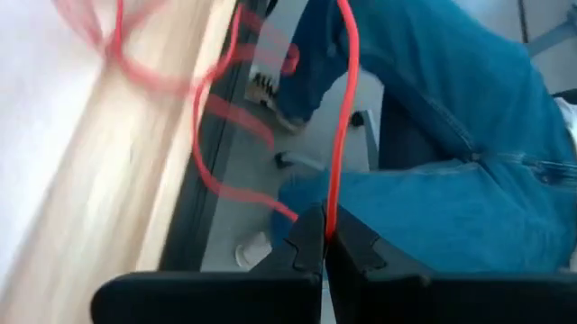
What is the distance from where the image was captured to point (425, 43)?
47.8 centimetres

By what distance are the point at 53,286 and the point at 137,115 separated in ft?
0.28

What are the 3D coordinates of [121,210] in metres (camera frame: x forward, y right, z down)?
(0.139, -0.081, 0.022)

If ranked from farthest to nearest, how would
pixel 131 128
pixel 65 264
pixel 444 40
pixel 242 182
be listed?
1. pixel 242 182
2. pixel 444 40
3. pixel 131 128
4. pixel 65 264

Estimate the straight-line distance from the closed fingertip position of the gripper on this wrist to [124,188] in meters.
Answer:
0.10

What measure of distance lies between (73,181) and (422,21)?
510mm

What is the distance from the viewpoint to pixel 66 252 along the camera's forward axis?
12.6cm

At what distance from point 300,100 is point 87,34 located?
2.339 ft

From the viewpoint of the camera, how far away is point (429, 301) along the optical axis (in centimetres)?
3.7

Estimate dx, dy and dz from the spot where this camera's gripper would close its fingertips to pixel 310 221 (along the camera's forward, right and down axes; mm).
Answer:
(-24, -4, -2)

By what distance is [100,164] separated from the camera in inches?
5.47

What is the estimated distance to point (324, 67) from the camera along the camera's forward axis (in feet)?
2.12

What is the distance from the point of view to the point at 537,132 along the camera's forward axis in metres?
0.50

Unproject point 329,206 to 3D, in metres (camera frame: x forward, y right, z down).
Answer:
(0.097, 0.013, 0.014)

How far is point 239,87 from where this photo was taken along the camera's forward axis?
7.27 inches

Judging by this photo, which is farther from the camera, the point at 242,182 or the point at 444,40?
the point at 242,182

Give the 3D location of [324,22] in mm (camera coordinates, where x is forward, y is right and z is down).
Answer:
(544, 62, -266)

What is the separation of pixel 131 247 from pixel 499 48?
610 millimetres

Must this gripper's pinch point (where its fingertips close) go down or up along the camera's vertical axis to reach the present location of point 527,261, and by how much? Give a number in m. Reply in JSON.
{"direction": "down", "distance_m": 0.134}

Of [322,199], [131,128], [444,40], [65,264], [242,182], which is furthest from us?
[242,182]

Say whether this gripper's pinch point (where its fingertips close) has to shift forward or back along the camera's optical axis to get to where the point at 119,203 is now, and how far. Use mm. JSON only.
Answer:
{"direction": "forward", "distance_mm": 29}

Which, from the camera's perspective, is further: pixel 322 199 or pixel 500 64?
pixel 500 64

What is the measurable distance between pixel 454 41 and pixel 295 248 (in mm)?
542

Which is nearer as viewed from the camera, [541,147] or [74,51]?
[74,51]

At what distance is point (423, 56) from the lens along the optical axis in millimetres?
489

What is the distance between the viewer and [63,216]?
12.9 centimetres

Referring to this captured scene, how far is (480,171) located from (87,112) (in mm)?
546
